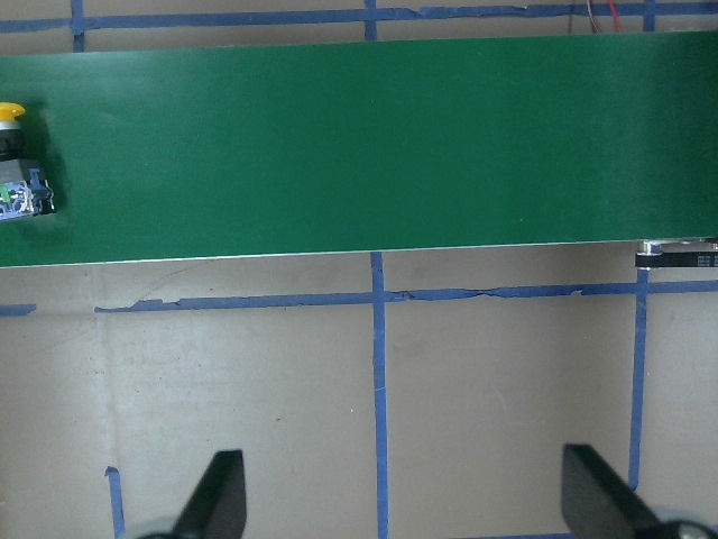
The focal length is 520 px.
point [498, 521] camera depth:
19 in
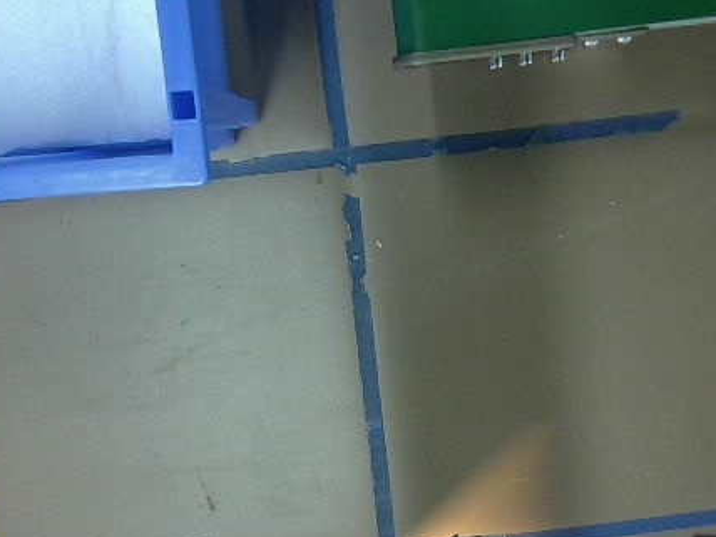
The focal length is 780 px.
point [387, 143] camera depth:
17 in
